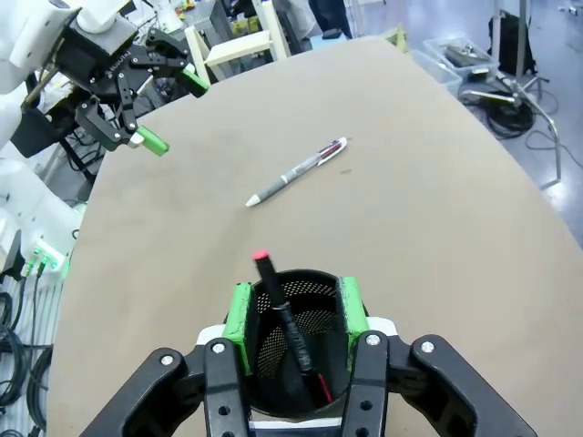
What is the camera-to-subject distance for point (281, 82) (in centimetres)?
52.9

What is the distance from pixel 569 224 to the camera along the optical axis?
1036mm

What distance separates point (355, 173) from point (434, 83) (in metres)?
0.215

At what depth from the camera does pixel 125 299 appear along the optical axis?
1.092ft

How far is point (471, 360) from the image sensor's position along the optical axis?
209 mm

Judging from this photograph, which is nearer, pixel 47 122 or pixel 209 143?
pixel 209 143

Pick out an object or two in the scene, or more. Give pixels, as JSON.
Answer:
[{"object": "pen holder", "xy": [314, 330]}, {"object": "dark pen", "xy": [287, 320]}]

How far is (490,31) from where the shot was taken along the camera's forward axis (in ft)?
5.099

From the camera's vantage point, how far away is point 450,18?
2336 mm

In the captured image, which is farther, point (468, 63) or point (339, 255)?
point (468, 63)

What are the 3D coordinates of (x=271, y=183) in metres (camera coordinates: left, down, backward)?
(0.024, -0.051, -0.379)

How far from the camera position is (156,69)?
0.310 m

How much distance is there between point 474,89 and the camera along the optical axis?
160.9cm

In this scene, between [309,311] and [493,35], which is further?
[493,35]

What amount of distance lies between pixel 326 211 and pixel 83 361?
0.318m

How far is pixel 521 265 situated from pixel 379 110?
26.8cm

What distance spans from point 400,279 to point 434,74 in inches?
75.61

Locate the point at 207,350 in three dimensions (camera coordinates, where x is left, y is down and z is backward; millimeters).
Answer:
(27, 39, -98)
